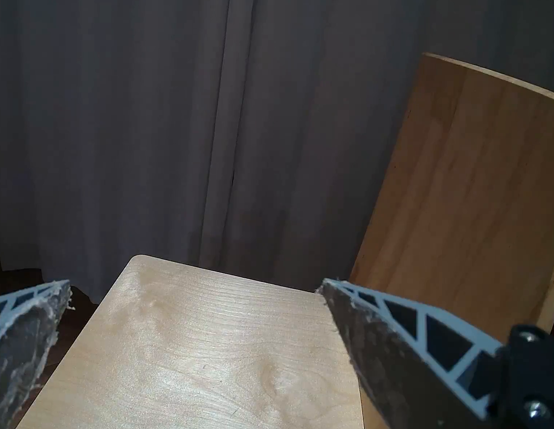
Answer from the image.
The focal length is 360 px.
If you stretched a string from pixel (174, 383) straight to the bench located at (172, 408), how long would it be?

Approximately 3.3 cm.

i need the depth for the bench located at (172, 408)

Approximately 38.2 cm.

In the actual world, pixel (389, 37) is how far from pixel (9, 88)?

Approximately 121.0 cm.

